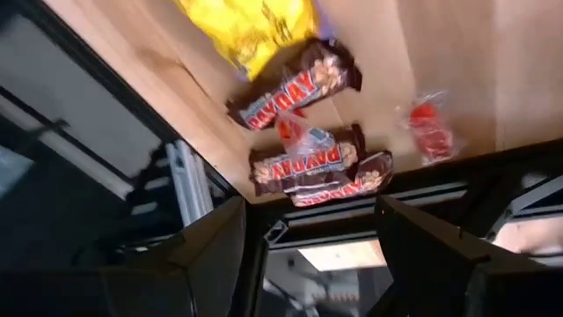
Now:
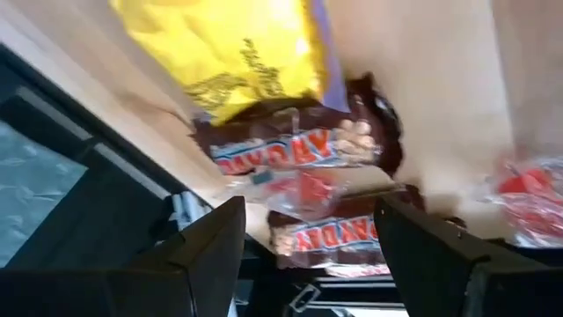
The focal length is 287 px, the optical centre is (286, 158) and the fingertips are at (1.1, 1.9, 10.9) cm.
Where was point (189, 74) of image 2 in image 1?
[232, 36]
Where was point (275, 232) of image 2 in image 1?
[256, 166]
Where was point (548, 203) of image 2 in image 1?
[437, 125]
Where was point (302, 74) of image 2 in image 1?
[302, 16]
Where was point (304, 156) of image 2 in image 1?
[299, 95]
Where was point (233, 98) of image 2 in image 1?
[260, 50]
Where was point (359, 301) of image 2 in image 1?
[318, 236]
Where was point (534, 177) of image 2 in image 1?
[428, 107]
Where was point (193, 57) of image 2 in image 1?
[232, 21]
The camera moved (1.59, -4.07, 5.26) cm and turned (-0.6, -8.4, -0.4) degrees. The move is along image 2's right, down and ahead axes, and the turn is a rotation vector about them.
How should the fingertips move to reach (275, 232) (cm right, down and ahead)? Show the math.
In image 1: (256, 166)
Lens distortion: small
Corrected for the turn = (256, 166) rotated by (0.6, 8.4, 0.4) degrees = (298, 163)
Disparity in y = 163 − 232 = -69 px
Pixels from centre = 163 − 158 = 5 px
Depth = (focal length × move down − pixels from centre × move ahead) ÷ disparity = (287 × (-4.07) − 5 × 5.26) ÷ (-69) = (-1168.09 − 26.3) ÷ (-69) = -1194.39 ÷ (-69) = 17.3 cm
Right of the camera = (x − centre x) × depth ÷ focal length = (275 − 286) × 17.3 ÷ 287 = -0.7 cm
Down from the camera = (y − centre y) × depth ÷ focal length = (232 − 158) × 17.3 ÷ 287 = 4.5 cm
Offset = (right, down, depth) − fingertips = (-0.7, 4.5, 17.3) − (1.1, 1.9, 10.9) = (-1.8, 2.6, 6.4) cm
Between the fingers? no
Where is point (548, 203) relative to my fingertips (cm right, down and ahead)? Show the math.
In image 1: (437, 125)
Lens distortion: small
Corrected for the turn = (437, 125) rotated by (0.6, 8.4, 0.4) degrees = (496, 120)
Disparity in y = 120 − 203 = -83 px
Pixels from centre = 120 − 158 = -38 px
Depth = (focal length × move down − pixels from centre × move ahead) ÷ disparity = (287 × (-4.07) − (-38) × 5.26) ÷ (-83) = (-1168.09 − (-199.88)) ÷ (-83) = -968.21 ÷ (-83) = 11.7 cm
Right of the camera = (x − centre x) × depth ÷ focal length = (548 − 286) × 11.7 ÷ 287 = 10.7 cm
Down from the camera = (y − centre y) × depth ÷ focal length = (203 − 158) × 11.7 ÷ 287 = 1.8 cm
Offset = (right, down, depth) − fingertips = (10.7, 1.8, 11.7) − (1.1, 1.9, 10.9) = (9.6, -0.1, 0.8) cm
Between the fingers? no
